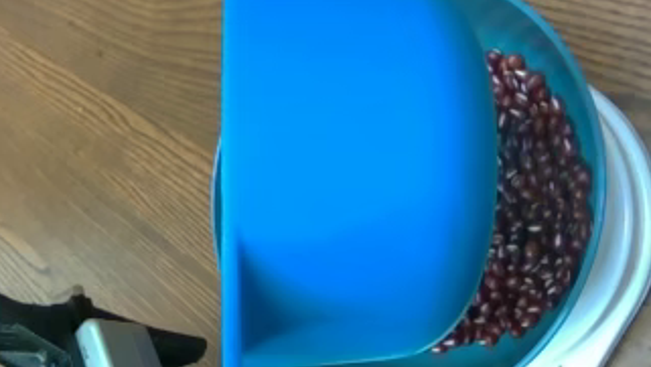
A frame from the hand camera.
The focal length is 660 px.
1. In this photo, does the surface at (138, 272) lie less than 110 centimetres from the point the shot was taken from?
Yes
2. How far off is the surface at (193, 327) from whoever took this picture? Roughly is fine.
44 centimetres
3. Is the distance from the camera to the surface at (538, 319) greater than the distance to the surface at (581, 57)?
No
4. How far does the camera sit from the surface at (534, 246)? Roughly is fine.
26 centimetres
